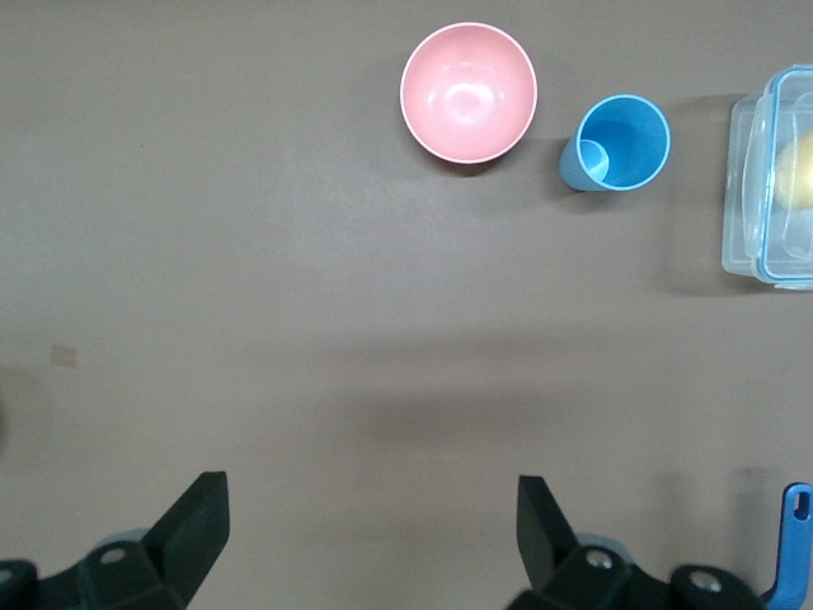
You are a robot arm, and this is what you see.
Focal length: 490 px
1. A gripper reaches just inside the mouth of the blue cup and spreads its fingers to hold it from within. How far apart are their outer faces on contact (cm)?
Roughly 7.7 cm.
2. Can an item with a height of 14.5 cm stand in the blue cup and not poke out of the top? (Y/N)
N.
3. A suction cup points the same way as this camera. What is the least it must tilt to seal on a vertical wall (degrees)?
Roughly 85°.
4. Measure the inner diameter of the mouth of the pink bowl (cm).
Roughly 12.5 cm.
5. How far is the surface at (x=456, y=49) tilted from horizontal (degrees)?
Roughly 49°.
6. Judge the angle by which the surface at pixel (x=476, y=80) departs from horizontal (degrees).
Roughly 23°.
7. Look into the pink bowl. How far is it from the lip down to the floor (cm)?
Roughly 4.0 cm.
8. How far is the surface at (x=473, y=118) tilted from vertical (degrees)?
Roughly 84°.
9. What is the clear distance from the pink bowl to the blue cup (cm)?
Roughly 3.9 cm.
